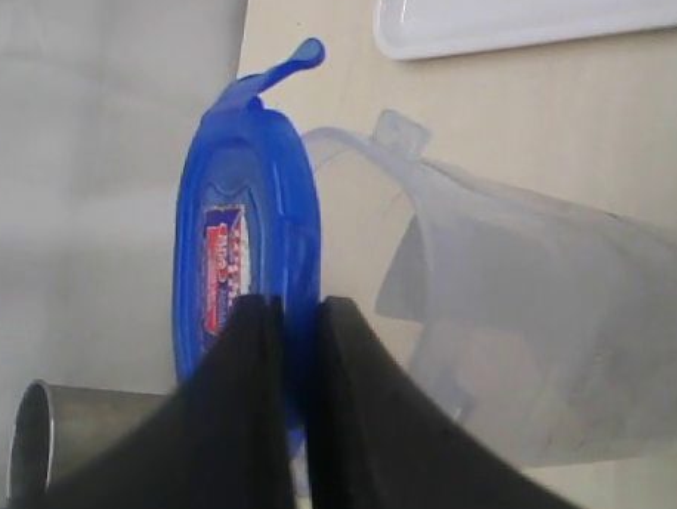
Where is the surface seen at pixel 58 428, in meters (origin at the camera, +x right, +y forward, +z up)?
(-0.153, 0.403, -0.094)

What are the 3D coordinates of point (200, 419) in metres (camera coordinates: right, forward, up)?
(-0.015, 0.081, -0.018)

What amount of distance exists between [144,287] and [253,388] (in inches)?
19.76

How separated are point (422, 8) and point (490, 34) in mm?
63

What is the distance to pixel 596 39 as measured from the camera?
1.022ft

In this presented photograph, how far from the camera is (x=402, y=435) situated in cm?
8.0

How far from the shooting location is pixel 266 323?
10.9 cm

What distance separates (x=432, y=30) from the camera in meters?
0.399

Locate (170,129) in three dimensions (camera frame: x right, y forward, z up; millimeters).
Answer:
(-135, 572, 100)

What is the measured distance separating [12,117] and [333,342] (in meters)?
0.479

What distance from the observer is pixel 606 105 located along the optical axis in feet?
1.000

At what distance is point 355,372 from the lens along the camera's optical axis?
0.095 meters

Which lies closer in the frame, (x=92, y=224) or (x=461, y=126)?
(x=461, y=126)

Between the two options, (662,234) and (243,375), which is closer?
(243,375)

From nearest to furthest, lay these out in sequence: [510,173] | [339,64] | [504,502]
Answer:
[504,502] < [510,173] < [339,64]

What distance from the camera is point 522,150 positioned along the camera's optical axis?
0.340 m

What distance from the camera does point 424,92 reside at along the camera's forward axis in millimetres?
402

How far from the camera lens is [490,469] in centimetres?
7.3

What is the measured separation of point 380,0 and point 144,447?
1.313 feet

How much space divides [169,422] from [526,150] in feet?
0.941

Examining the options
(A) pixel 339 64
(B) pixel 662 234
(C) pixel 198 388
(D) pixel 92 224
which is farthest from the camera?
(D) pixel 92 224

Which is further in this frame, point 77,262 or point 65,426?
point 77,262
